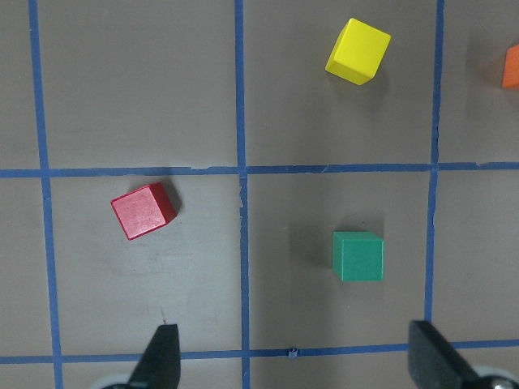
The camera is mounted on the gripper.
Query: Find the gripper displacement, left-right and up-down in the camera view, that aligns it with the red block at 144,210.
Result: Left by 5.6 in, up by 0.6 in
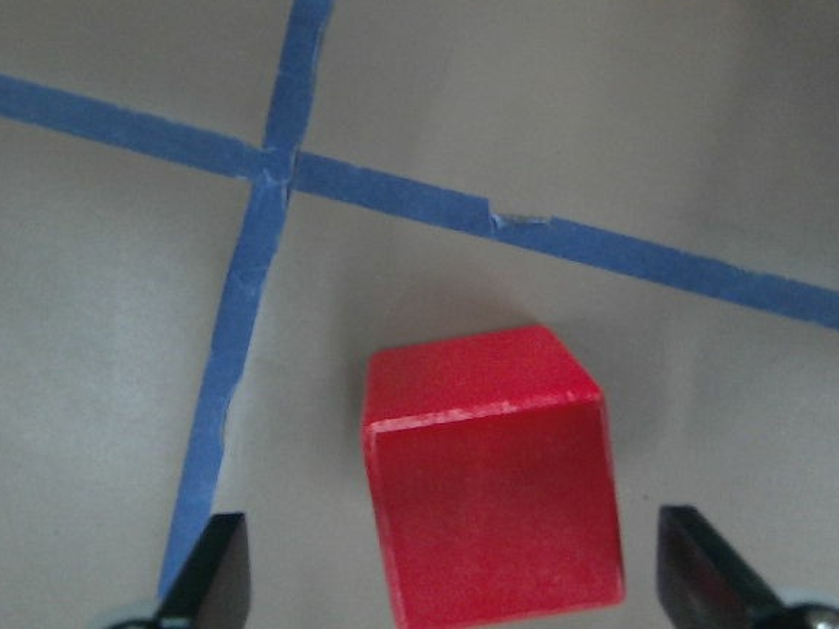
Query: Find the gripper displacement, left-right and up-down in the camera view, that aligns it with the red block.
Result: Right by 0.2 in, up by 1.1 in
